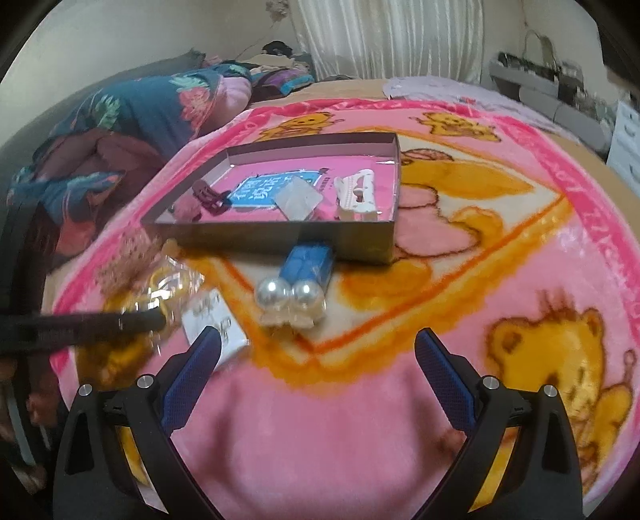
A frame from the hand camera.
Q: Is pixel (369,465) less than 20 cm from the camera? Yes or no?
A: yes
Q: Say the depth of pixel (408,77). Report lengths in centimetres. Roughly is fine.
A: 116 cm
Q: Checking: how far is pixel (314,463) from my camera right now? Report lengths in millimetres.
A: 98 mm
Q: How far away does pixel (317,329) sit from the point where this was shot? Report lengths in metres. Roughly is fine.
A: 0.16 m
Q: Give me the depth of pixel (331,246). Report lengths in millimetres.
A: 184 mm
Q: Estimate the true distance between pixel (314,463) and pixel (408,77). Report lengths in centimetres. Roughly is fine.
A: 178 cm
